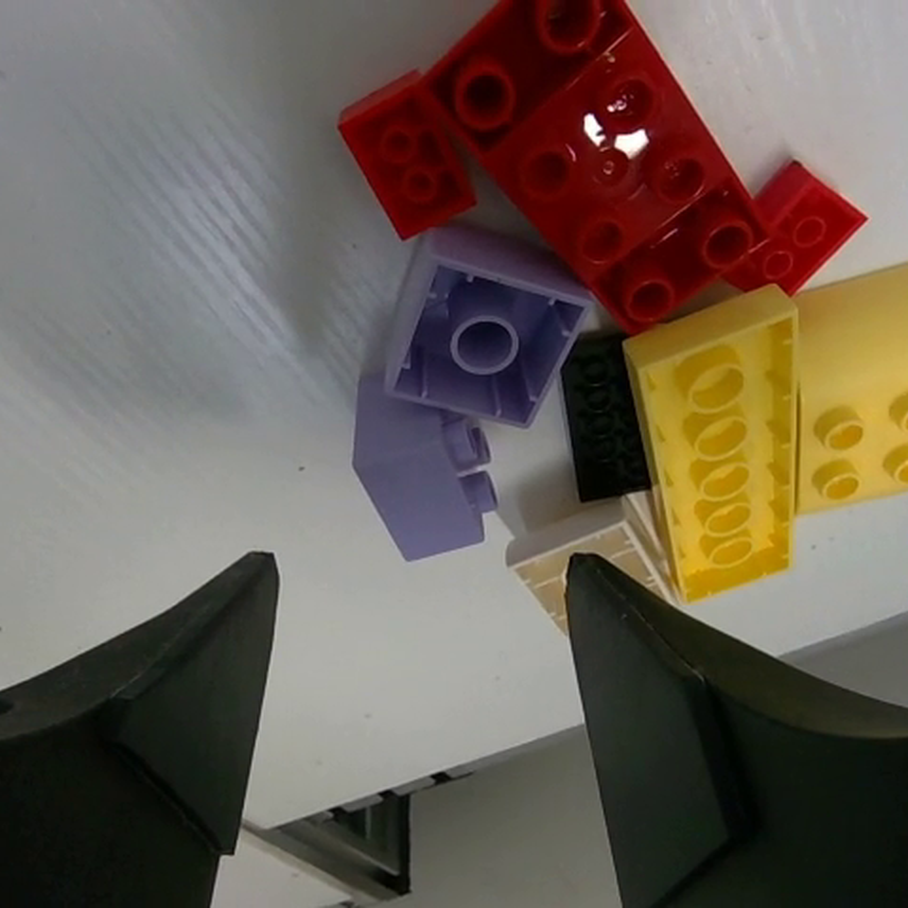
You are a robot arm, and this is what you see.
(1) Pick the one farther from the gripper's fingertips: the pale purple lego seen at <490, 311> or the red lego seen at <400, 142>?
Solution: The red lego.
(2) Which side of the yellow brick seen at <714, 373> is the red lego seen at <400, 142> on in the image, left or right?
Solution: Left.
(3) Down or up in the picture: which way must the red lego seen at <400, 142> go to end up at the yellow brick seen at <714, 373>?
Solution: Down.
